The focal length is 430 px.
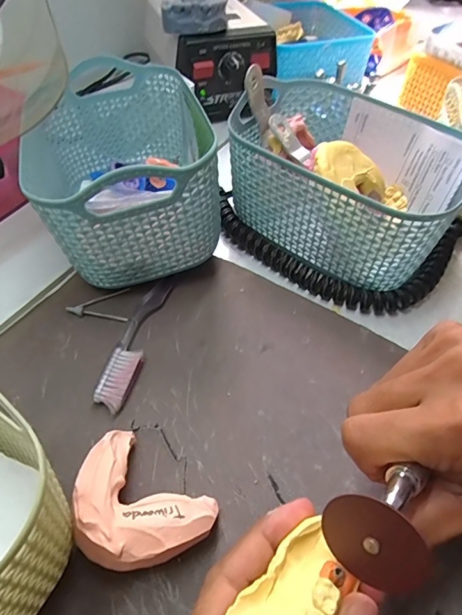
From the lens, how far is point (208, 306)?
11.77 inches

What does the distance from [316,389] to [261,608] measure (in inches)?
5.29

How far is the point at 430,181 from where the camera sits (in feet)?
1.07

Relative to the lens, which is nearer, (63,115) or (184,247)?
(184,247)

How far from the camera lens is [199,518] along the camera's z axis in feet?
0.64

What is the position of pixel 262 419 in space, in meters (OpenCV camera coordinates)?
(0.018, 0.065, 0.249)

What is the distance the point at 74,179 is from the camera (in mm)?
368

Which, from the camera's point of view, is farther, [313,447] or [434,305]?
[434,305]

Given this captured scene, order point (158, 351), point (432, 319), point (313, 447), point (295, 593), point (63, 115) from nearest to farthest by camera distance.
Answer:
point (295, 593)
point (313, 447)
point (158, 351)
point (432, 319)
point (63, 115)

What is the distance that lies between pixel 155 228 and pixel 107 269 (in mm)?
43

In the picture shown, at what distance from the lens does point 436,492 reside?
171 mm

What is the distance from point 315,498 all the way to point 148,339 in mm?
136

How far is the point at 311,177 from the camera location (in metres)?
0.27

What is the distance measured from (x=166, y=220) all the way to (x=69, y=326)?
0.318 feet

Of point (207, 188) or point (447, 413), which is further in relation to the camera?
point (207, 188)

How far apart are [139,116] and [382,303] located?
250 millimetres

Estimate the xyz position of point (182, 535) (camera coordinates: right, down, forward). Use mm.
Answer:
(-21, 99, 187)

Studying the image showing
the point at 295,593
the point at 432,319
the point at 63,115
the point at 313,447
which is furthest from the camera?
the point at 63,115

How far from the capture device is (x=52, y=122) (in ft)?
1.12

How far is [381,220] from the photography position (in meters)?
0.26

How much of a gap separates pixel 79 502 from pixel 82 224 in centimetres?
14.3

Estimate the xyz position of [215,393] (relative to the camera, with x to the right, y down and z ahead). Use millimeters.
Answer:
(-9, 51, 258)

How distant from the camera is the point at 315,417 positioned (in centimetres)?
25.0
